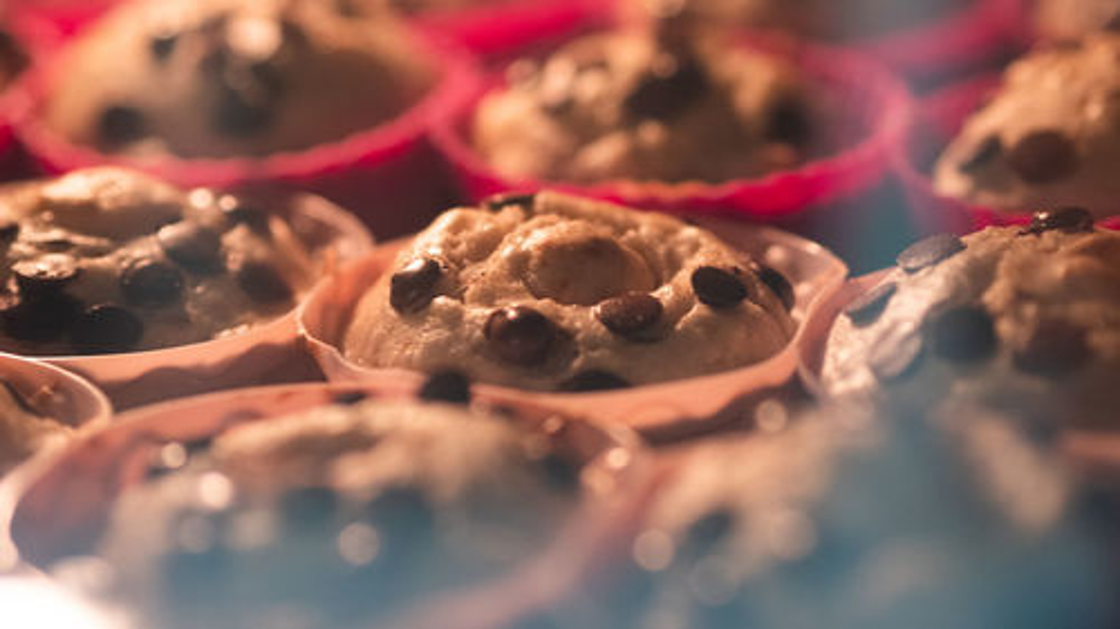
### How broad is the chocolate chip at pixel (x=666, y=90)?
0.9 centimetres

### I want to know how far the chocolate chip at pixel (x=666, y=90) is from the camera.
30.2 centimetres

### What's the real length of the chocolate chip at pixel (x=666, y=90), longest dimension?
1.4 centimetres

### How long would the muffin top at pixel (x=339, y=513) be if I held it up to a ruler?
5.1 centimetres

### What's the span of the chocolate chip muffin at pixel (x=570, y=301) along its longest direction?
5.5 centimetres

